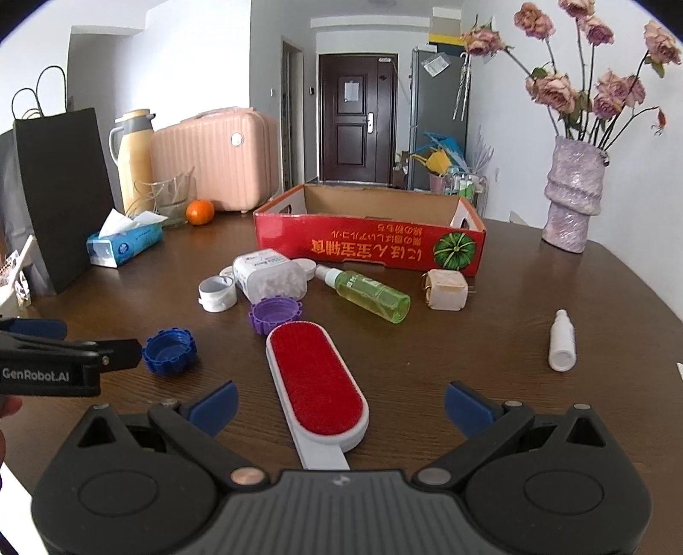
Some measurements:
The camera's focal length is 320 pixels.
**If this photo were flipped top to bottom, would the small white bottle seen at (563, 340) appear to the right or left of the green bottle seen at (363, 291)?**
Right

**Would the small white bottle seen at (563, 340) mostly fit inside a crop of the image's right half?**
Yes

